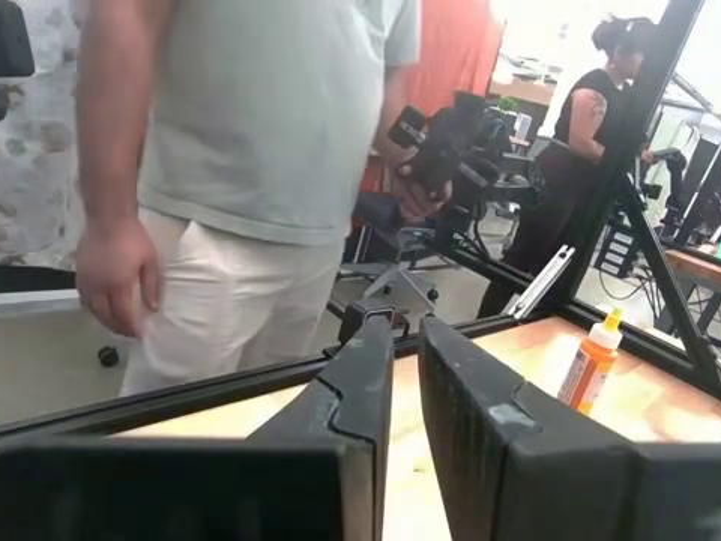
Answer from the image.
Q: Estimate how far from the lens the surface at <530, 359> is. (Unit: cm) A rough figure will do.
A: 64
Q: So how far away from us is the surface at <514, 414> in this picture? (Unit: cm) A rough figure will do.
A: 7
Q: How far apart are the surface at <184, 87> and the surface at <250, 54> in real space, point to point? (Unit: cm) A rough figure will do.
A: 7
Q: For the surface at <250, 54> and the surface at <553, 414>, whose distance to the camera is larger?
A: surface at <250, 54>
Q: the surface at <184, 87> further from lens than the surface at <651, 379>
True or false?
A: False
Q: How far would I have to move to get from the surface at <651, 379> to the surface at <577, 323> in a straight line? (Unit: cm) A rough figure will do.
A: 17
